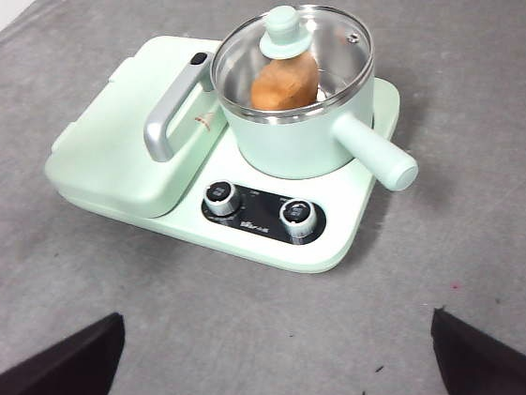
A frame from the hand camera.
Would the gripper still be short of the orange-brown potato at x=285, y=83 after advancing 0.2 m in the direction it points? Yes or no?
Yes.
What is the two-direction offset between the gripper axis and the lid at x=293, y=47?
Right 1.3 cm, up 8.2 cm.
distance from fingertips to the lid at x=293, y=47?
Approx. 30.9 cm.
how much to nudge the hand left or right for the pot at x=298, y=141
Right 1.9 cm.
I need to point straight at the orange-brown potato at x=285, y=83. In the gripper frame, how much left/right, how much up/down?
Right 0.7 cm, up 5.2 cm.
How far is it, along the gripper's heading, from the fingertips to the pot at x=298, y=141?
Approx. 28.5 cm.
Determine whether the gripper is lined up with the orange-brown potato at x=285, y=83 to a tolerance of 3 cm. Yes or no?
No.
